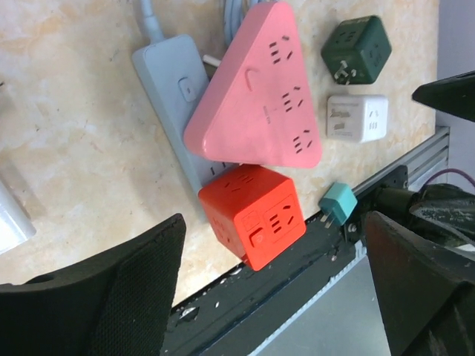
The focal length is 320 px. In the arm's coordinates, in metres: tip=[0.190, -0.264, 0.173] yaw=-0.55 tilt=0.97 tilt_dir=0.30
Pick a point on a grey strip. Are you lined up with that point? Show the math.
Grey strip: pixel (172, 89)
Where the gripper would land if it went straight down: (140, 172)
Offset right in the picture ≈ 0.017 m
Offset up in the picture ≈ 0.067 m
Picture right, in the arm's axes = (cos(yaw), sin(yaw)) = (cos(-0.55), sin(-0.55)) = (0.853, -0.523)
Picture up, in the arm's axes = (-sin(yaw), cos(yaw)) = (0.523, 0.853)
Move = offset right × picture right + offset up × picture up = 0.017 × (0.853, -0.523) + 0.067 × (0.523, 0.853) = (0.050, 0.048) m
Goal = tip + move = (0.190, -0.264) + (0.050, 0.048) = (0.240, -0.216) m
Distance to move = √(0.050² + 0.048²) = 0.069 m
Lined up (within 0.02 m)? 0.069 ≥ 0.02, so no
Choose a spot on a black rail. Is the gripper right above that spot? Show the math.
Black rail: pixel (254, 300)
Where the gripper would land if it went straight down: (140, 172)
Offset right in the picture ≈ 0.123 m
Offset up in the picture ≈ -0.171 m
Picture right, in the arm's axes = (cos(yaw), sin(yaw)) = (cos(-0.55), sin(-0.55)) = (0.853, -0.523)
Picture up, in the arm's axes = (-sin(yaw), cos(yaw)) = (0.523, 0.853)
Move = offset right × picture right + offset up × picture up = 0.123 × (0.853, -0.523) + (-0.171) × (0.523, 0.853) = (0.015, -0.210) m
Goal = tip + move = (0.190, -0.264) + (0.015, -0.210) = (0.205, -0.474) m
Distance to move = √(0.015² + (-0.210)²) = 0.211 m
Lined up (within 0.02 m)? 0.211 ≥ 0.02, so no
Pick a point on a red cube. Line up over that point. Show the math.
Red cube: pixel (254, 211)
Where the gripper would land if it went straight down: (140, 172)
Offset right in the picture ≈ 0.050 m
Offset up in the picture ≈ -0.024 m
Picture right, in the arm's axes = (cos(yaw), sin(yaw)) = (cos(-0.55), sin(-0.55)) = (0.853, -0.523)
Picture up, in the arm's axes = (-sin(yaw), cos(yaw)) = (0.523, 0.853)
Move = offset right × picture right + offset up × picture up = 0.050 × (0.853, -0.523) + (-0.024) × (0.523, 0.853) = (0.030, -0.047) m
Goal = tip + move = (0.190, -0.264) + (0.030, -0.047) = (0.220, -0.311) m
Distance to move = √(0.030² + (-0.047)²) = 0.056 m
Lined up to begin with (within 0.02 m)? 0.056 ≥ 0.02, so no
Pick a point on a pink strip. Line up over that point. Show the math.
Pink strip: pixel (257, 96)
Where the gripper would land if it went straight down: (140, 172)
Offset right in the picture ≈ 0.069 m
Offset up in the picture ≈ 0.062 m
Picture right, in the arm's axes = (cos(yaw), sin(yaw)) = (cos(-0.55), sin(-0.55)) = (0.853, -0.523)
Picture up, in the arm's axes = (-sin(yaw), cos(yaw)) = (0.523, 0.853)
Move = offset right × picture right + offset up × picture up = 0.069 × (0.853, -0.523) + 0.062 × (0.523, 0.853) = (0.091, 0.017) m
Goal = tip + move = (0.190, -0.264) + (0.091, 0.017) = (0.281, -0.247) m
Distance to move = √(0.091² + 0.017²) = 0.093 m
Lined up to begin with (within 0.02 m)? 0.093 ≥ 0.02, so no
